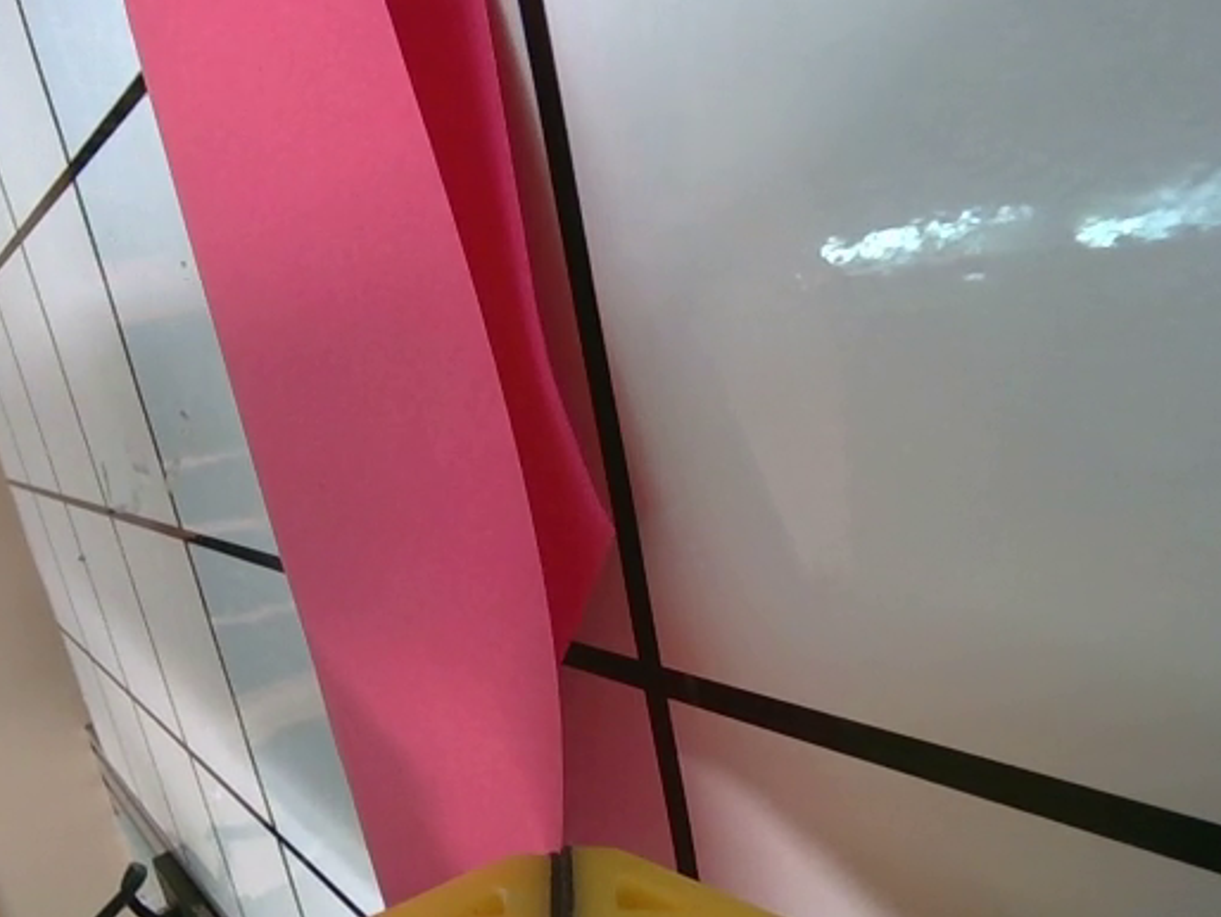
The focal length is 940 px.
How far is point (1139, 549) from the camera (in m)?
0.062
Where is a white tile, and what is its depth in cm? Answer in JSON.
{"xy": [60, 250], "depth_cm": 28.2}
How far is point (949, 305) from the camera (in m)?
0.068
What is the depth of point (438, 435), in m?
0.121
